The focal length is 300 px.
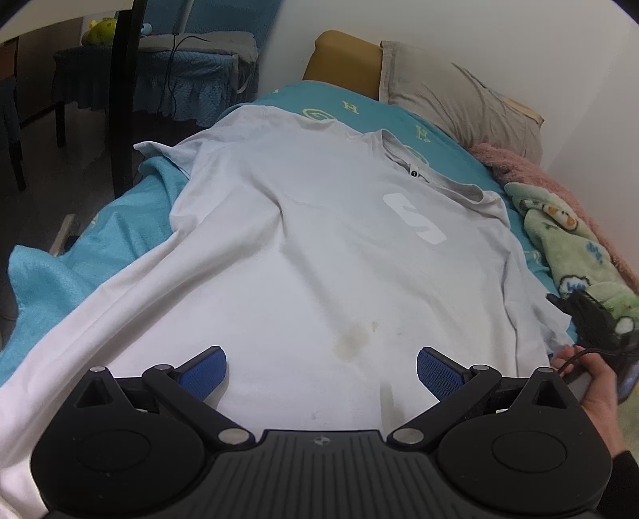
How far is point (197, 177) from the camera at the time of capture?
255 millimetres

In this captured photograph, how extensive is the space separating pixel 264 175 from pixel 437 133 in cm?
67.8

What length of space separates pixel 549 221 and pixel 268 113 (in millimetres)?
647

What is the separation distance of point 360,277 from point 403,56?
894mm

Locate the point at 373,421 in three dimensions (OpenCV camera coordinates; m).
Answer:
(0.033, 0.095, 0.176)

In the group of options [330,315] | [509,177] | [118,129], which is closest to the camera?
[330,315]

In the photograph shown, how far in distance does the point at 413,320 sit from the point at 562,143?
4.500 feet

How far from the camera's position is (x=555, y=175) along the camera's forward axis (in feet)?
3.204

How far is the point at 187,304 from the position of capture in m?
0.178

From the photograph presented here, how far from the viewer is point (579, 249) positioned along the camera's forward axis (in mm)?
484

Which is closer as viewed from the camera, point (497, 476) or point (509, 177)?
point (497, 476)

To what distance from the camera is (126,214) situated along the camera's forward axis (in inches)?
8.56

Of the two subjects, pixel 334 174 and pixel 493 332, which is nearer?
pixel 493 332

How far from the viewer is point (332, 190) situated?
1.038ft

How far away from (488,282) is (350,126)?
0.410 meters

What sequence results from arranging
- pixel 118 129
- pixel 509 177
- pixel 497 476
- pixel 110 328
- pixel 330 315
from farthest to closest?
pixel 509 177 → pixel 118 129 → pixel 330 315 → pixel 110 328 → pixel 497 476

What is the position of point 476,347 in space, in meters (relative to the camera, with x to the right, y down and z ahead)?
(0.137, 0.065, 0.237)

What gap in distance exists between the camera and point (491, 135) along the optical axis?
0.807 m

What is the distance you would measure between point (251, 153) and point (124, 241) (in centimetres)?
17.8

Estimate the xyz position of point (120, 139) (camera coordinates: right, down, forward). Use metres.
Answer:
(-0.502, -0.337, 0.550)

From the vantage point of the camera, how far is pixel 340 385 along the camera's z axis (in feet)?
0.613

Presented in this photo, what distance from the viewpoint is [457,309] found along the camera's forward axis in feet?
0.859

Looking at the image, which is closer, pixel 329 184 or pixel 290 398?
pixel 290 398
